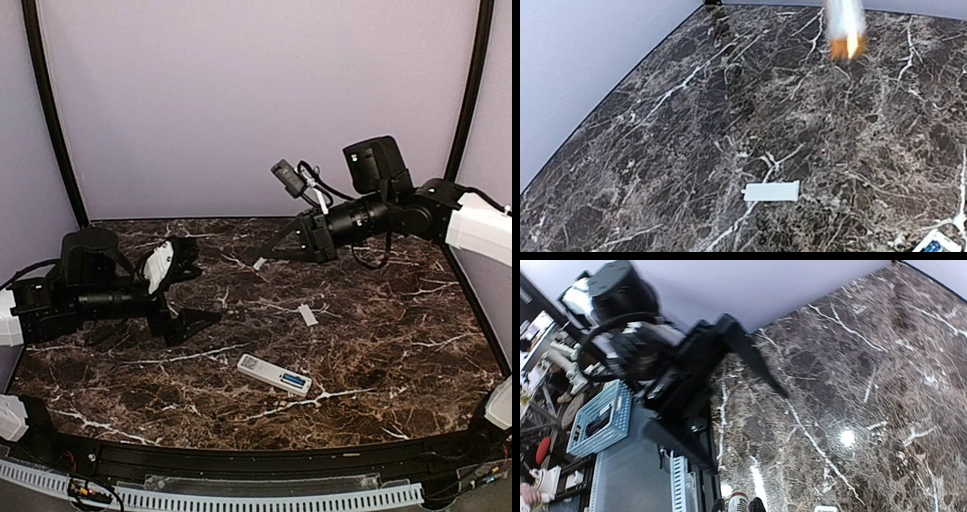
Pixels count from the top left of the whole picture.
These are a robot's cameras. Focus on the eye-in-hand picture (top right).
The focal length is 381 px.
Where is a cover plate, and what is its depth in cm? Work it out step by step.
Pixel: (772, 192)
Opposite edges: (743, 191), (799, 191)
Apparent size = 799 - 743 = 56 px
True size ≈ 6.4 cm
Depth = focal length × true size / apparent size = 381 × 6.4 / 56 = 43.5 cm
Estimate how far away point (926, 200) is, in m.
0.381
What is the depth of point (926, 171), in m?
0.407
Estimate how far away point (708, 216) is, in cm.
41.4
